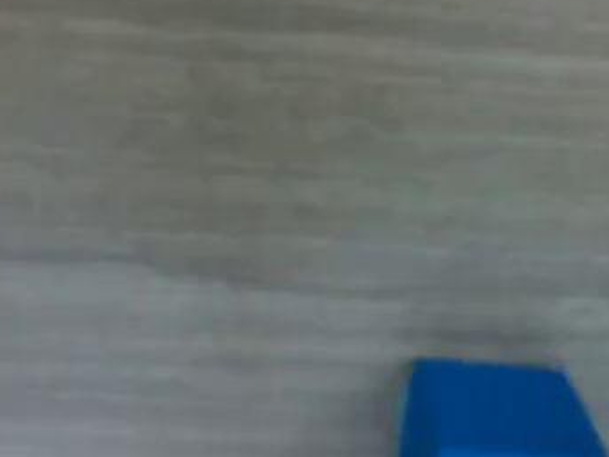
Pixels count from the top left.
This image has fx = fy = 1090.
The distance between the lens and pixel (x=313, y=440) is 7.2 inches.
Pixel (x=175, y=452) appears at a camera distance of 7.2 inches.
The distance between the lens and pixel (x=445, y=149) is 6.4 inches.
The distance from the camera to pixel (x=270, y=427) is 7.1 inches.
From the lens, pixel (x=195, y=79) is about 6.2 inches away.
